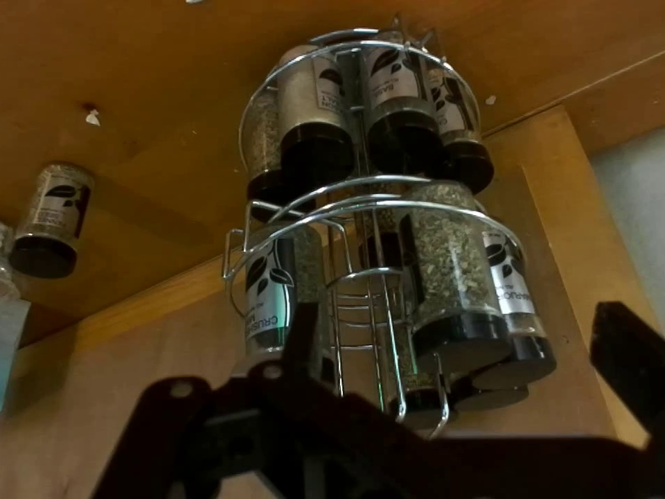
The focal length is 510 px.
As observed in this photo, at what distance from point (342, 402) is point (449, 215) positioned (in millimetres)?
177

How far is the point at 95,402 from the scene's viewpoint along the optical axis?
595mm

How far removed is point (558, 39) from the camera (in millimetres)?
365

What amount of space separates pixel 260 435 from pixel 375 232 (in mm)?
196

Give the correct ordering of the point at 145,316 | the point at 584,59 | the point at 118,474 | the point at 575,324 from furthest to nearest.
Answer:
the point at 145,316, the point at 584,59, the point at 575,324, the point at 118,474

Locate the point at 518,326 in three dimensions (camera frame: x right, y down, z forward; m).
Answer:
(0.097, 0.040, 0.258)

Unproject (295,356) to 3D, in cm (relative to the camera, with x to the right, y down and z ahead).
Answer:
(-0.9, 2.6, 12.4)

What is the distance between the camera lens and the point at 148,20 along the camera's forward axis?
342 millimetres

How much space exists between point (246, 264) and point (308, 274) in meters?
0.036

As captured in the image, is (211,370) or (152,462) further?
(211,370)

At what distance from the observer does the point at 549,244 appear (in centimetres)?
37.4

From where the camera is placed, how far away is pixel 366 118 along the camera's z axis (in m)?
0.317

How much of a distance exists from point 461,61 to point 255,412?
1.113 feet

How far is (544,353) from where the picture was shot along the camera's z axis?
258 mm

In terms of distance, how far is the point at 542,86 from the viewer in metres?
0.400

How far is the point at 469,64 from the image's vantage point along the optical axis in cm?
38.1

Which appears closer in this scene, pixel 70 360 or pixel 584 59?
pixel 584 59
